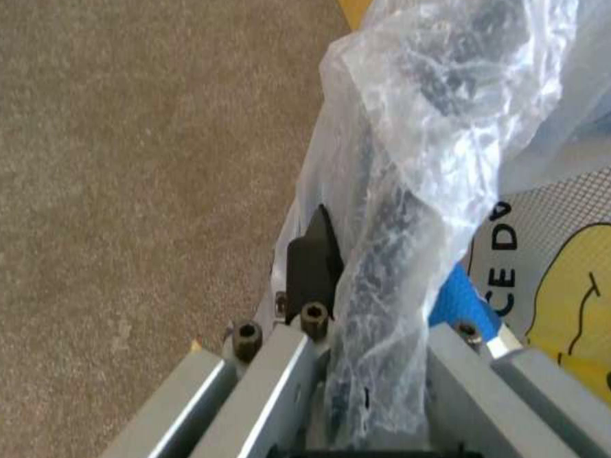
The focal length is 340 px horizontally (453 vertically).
The surface at (303, 117) appears at a camera distance of 0.44 m.
The estimated distance from the surface at (178, 139) to the surface at (102, 70) is 0.10 m.
As far as I can tell, the surface at (178, 139) is 0.38 m from the camera.
The actual distance between the surface at (303, 117) and the surface at (235, 220) is close to 0.14 m.
